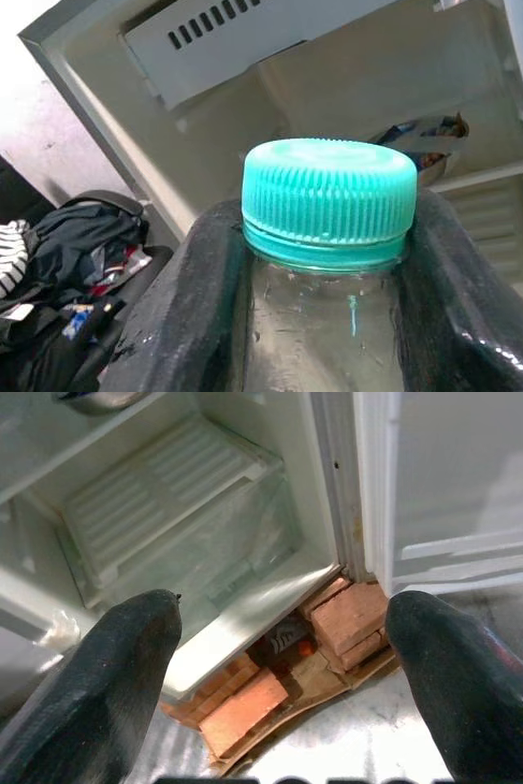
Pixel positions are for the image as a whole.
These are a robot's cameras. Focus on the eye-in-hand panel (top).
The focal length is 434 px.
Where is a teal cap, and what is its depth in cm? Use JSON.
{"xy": [330, 189], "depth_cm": 6.7}
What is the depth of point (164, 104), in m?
0.550
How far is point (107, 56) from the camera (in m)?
0.499
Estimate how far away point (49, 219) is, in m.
1.143
